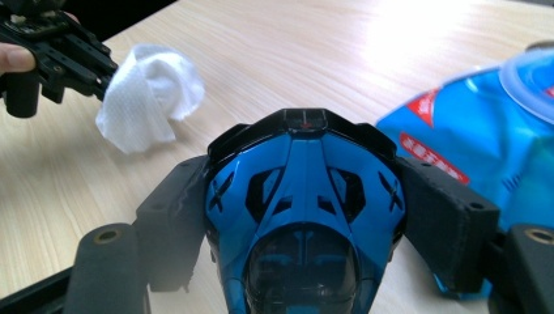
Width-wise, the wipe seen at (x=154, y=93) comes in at 6.4 centimetres.
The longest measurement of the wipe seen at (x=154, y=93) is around 10.3 centimetres.
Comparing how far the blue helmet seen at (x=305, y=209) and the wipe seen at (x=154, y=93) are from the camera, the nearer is the blue helmet.
